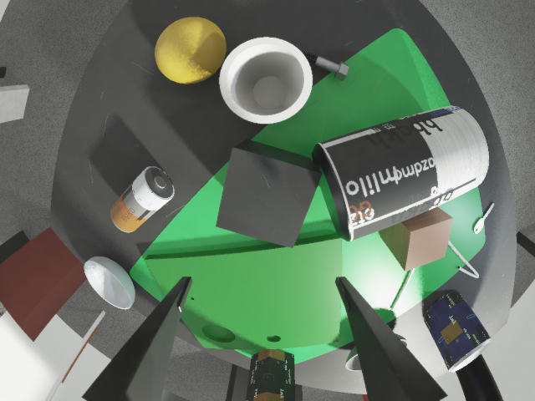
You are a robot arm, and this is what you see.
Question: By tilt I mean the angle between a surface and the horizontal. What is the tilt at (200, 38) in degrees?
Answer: 37 deg.

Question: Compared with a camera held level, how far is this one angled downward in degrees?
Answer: 68 deg.

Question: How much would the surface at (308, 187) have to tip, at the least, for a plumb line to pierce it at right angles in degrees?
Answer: 0 deg.

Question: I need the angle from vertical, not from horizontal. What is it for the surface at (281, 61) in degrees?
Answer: 6 deg.

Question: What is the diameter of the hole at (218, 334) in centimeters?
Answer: 4.7 centimetres.

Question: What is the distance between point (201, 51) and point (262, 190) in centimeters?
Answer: 8.9 centimetres.

